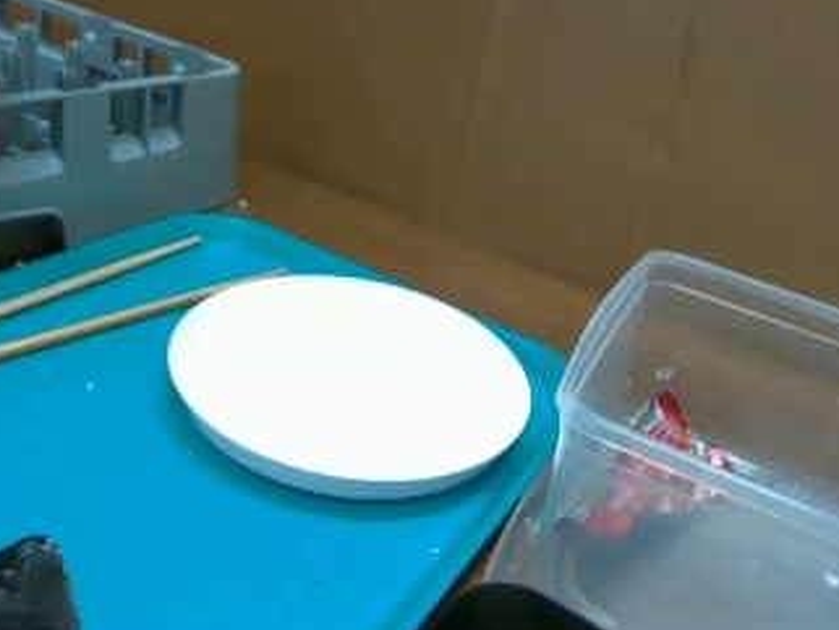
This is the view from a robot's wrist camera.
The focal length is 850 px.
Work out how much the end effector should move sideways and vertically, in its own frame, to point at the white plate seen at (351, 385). Left: 0.067 m and down: 0.170 m.
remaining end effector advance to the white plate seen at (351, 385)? 0.313 m.
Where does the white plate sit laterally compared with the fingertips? Left: 0.067 m.
